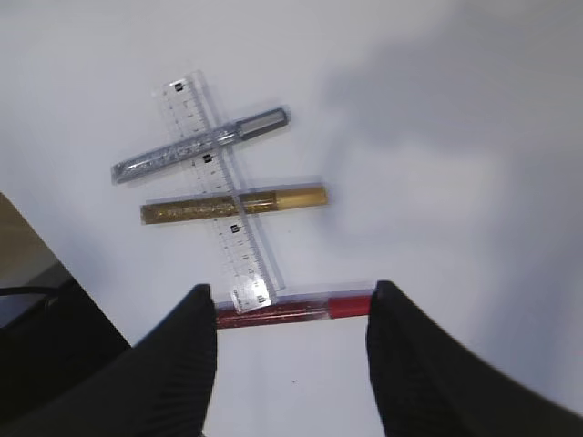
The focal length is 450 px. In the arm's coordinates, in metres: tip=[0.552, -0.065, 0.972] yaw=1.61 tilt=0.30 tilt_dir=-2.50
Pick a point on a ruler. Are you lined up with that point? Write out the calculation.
Ruler: at (189, 113)
Spot straight below the gripper: (330, 189)
Gap right in the picture: about -0.099 m
Gap up in the picture: about 0.051 m
Picture right, in the arm's axes = (cos(yaw), sin(yaw)) = (cos(1.61), sin(1.61)) = (-0.039, 0.999)
Picture up, in the arm's axes = (-sin(yaw), cos(yaw)) = (-0.999, -0.039)
Move = gap right * picture right + gap up * picture up = -0.099 * (-0.039, 0.999) + 0.051 * (-0.999, -0.039) = (-0.047, -0.101) m
Goal = tip + move = (0.552, -0.065) + (-0.047, -0.101) = (0.505, -0.166) m
Length of the move = sqrt((-0.047)^2 + (-0.101)^2) = 0.111 m
Lined up (within 0.02 m)? 0.111 >= 0.02, so no
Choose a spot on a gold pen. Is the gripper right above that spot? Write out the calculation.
Gold pen: at (256, 202)
Spot straight below the gripper: (330, 189)
Gap right in the picture: about -0.048 m
Gap up in the picture: about -0.008 m
Picture right, in the arm's axes = (cos(yaw), sin(yaw)) = (cos(1.61), sin(1.61)) = (-0.039, 0.999)
Picture up, in the arm's axes = (-sin(yaw), cos(yaw)) = (-0.999, -0.039)
Move = gap right * picture right + gap up * picture up = -0.048 * (-0.039, 0.999) + (-0.008) * (-0.999, -0.039) = (0.010, -0.048) m
Goal = tip + move = (0.552, -0.065) + (0.010, -0.048) = (0.562, -0.113) m
Length of the move = sqrt(0.010^2 + (-0.048)^2) = 0.049 m
Lined up (within 0.02 m)? 0.049 >= 0.02, so no
